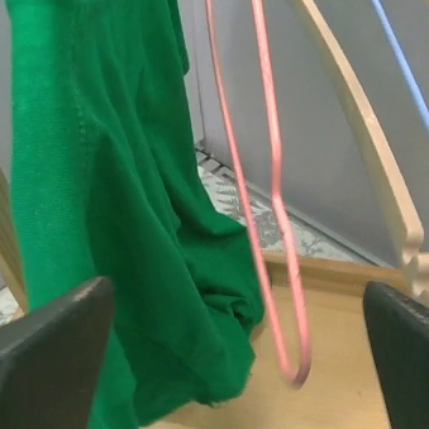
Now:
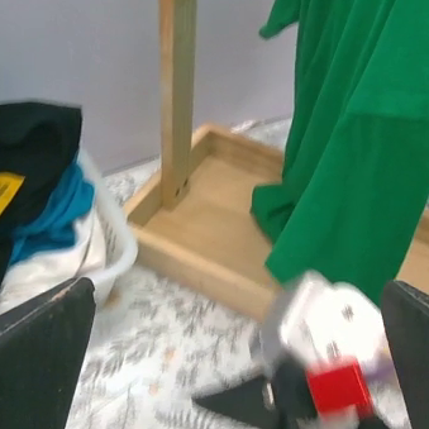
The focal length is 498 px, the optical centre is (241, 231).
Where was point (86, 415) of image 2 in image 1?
out of view
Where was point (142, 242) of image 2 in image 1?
hidden
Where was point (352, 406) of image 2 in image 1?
moved
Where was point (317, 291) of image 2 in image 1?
moved
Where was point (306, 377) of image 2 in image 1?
out of view
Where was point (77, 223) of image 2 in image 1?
out of view
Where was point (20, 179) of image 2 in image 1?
out of view
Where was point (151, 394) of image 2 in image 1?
out of view
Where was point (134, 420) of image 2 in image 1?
out of view
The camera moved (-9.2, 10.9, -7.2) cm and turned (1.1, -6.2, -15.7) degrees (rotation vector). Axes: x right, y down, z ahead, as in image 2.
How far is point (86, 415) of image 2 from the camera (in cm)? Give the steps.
In image 1: out of view, so can't triangulate
Estimated depth ≈ 47.7 cm
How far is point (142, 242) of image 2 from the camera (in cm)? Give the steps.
In image 1: hidden, so can't triangulate
Estimated depth ≈ 56.4 cm
